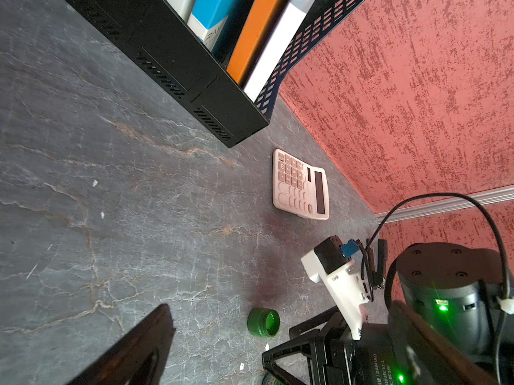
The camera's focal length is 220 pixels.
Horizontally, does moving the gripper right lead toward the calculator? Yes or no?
Yes
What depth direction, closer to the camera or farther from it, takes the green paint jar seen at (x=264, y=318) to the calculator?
farther
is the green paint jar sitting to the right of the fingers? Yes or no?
No
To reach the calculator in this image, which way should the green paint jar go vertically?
up
